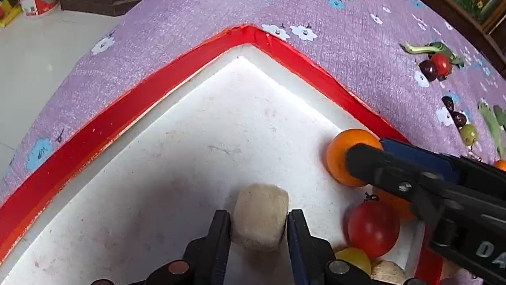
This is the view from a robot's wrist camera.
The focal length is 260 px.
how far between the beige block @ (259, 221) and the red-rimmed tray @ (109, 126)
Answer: About 8.3 centimeters.
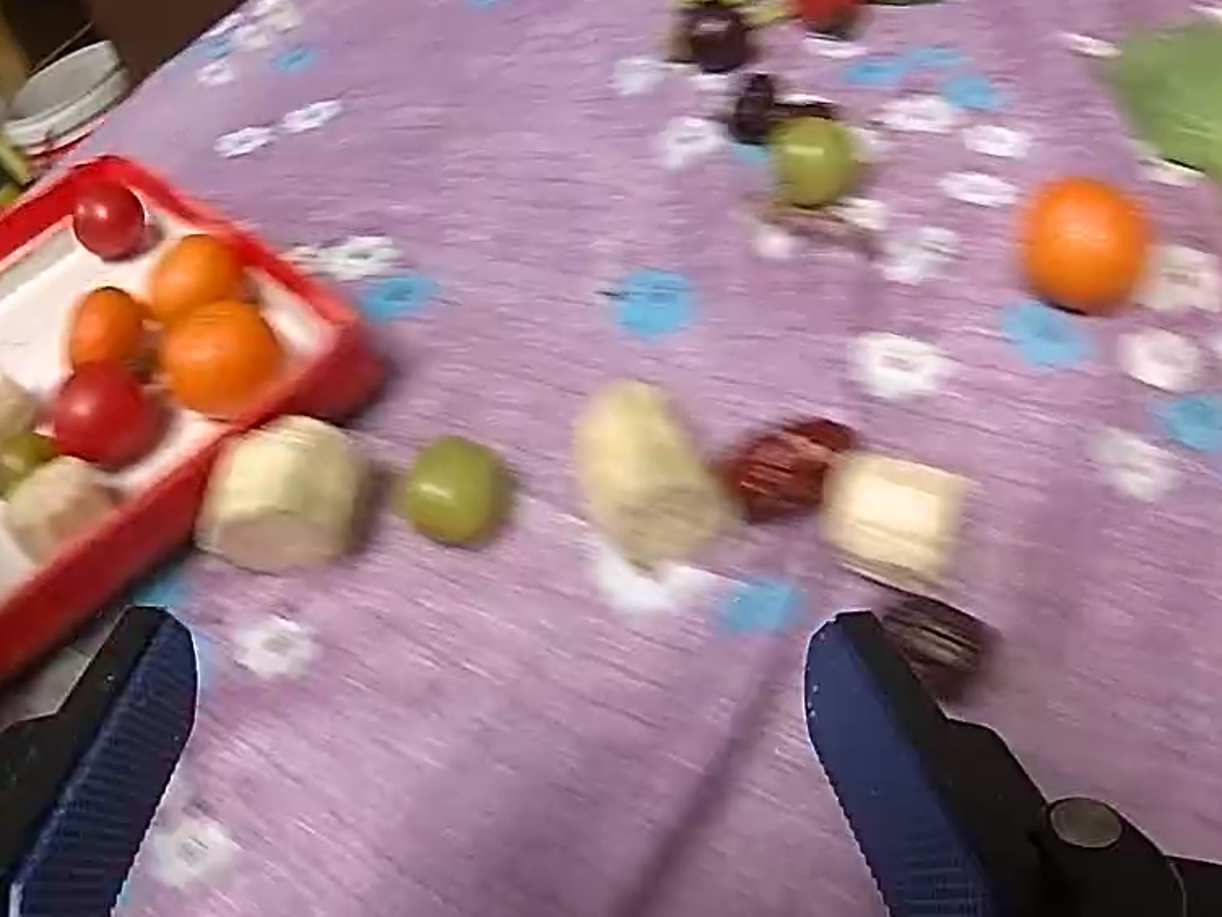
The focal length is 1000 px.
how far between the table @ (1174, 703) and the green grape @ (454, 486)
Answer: About 16.6 centimeters.
